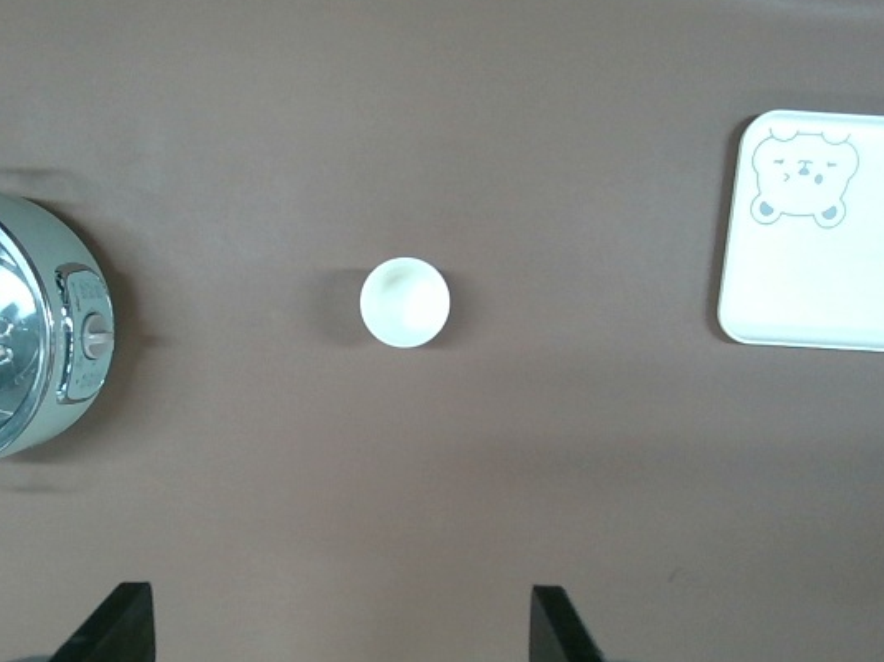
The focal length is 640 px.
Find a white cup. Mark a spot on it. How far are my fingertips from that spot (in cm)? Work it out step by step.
Where the fingertips would meet: pixel (341, 620), depth ≈ 16.4 cm
White cup: pixel (403, 301), depth ≈ 59.8 cm
Forward = object depth − fingertip depth = 59.8 − 16.4 = 43.4 cm
Right of the fingertips ≈ 3.1 cm
Down from the fingertips ≈ -13.4 cm
Distance = √(forward² + right² + down²) = √(43.4² + 3.1² + (-13.4)²) = 45.5 cm
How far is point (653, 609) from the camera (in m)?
0.680
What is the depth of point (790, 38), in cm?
59.9
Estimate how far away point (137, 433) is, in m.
0.655
